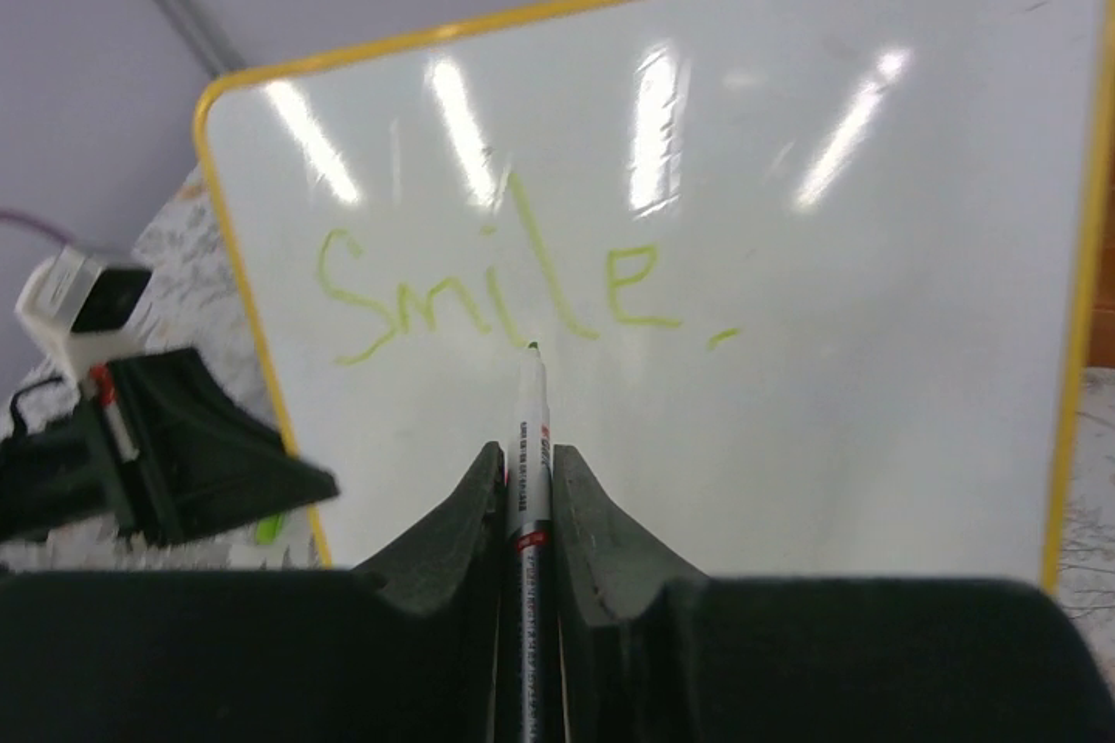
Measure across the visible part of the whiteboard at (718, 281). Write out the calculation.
True size ≈ 34.6 cm
Edge pixels: (237, 270), (1087, 291)
Size in the image = √((1087 - 237)² + (291 - 270)²) = 850 px
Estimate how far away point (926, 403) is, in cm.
25.5
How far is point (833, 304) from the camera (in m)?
0.250
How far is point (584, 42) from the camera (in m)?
0.242
